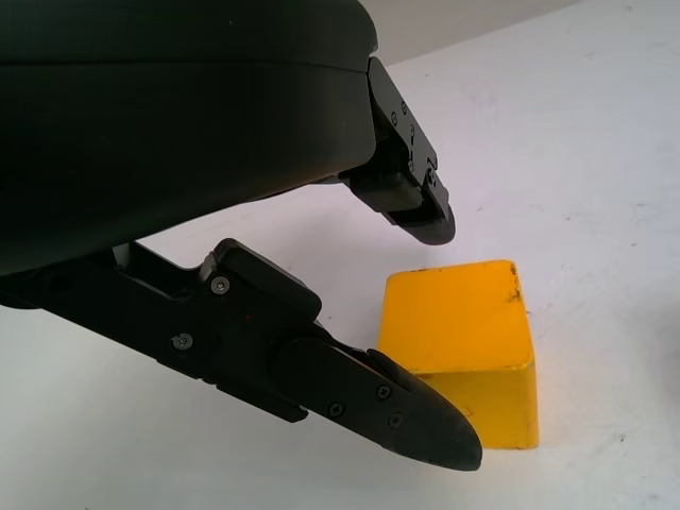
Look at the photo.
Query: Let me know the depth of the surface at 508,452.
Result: 139 millimeters.
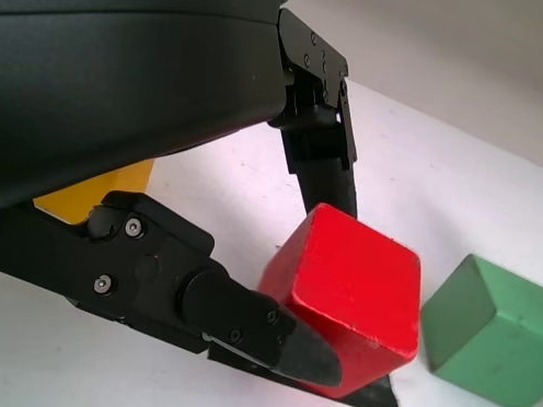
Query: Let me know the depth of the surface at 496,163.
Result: 600 millimeters.
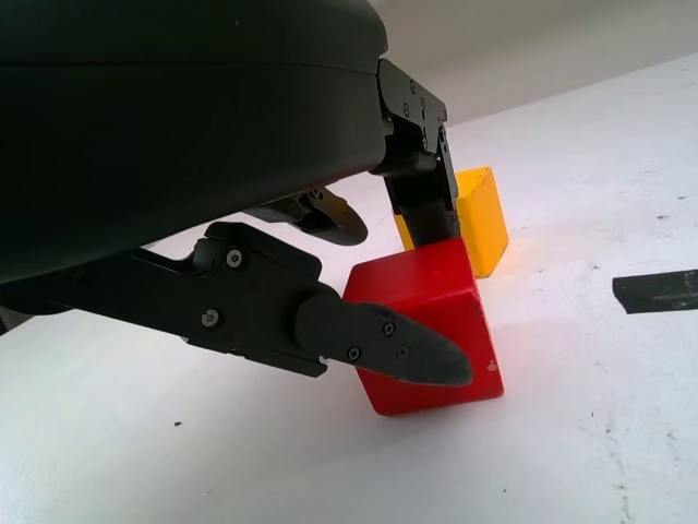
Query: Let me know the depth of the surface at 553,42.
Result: 518 millimeters.
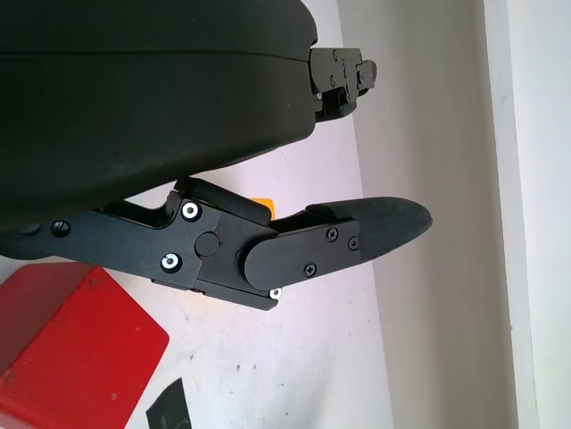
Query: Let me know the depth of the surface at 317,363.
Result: 386 millimeters.
